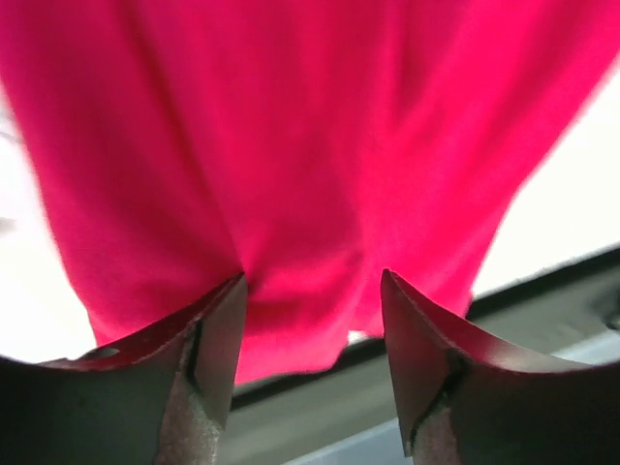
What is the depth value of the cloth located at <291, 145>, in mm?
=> That's 121 millimetres.
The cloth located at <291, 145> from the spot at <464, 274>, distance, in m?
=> Estimated: 0.124 metres.
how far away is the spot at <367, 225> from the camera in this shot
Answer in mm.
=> 149 millimetres.
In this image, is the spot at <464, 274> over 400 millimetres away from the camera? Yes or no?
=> no
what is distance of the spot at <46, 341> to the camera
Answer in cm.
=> Estimated at 15.2 centimetres.
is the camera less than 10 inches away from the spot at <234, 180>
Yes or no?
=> yes
